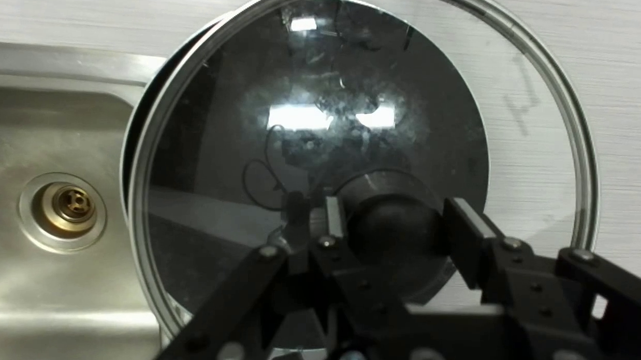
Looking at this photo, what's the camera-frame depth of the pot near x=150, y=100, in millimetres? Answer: about 199mm
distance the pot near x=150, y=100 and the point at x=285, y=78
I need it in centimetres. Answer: about 7.1cm
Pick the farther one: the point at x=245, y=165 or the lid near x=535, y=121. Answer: the lid near x=535, y=121
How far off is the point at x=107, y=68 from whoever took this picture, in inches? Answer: about 12.3in
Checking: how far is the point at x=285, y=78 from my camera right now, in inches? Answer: about 7.7in
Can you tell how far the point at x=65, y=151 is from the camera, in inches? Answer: about 19.8in
